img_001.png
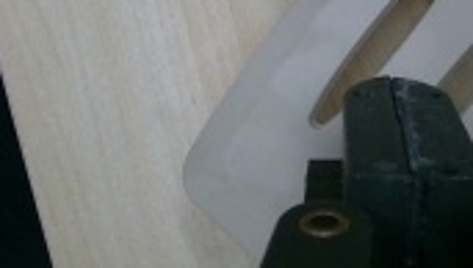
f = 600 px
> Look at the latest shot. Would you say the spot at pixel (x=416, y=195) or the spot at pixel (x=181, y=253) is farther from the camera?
the spot at pixel (x=181, y=253)
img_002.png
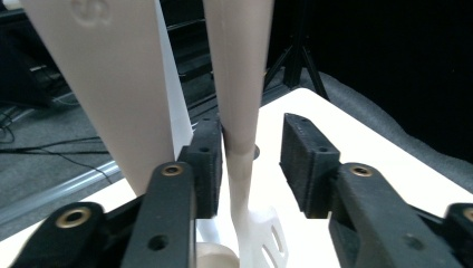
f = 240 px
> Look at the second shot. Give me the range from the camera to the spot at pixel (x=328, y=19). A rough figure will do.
136 cm
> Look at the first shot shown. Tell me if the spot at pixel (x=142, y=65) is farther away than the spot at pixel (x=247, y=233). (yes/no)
yes
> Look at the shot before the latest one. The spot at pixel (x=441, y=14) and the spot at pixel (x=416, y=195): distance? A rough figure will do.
6 cm
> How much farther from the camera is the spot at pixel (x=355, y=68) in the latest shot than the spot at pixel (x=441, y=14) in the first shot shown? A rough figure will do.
126 cm
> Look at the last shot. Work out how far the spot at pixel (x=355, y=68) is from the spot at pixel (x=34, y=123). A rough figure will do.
195 cm
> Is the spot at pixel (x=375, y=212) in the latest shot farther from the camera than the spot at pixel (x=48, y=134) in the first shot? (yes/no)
no
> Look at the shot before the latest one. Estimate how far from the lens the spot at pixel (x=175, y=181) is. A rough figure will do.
14 cm
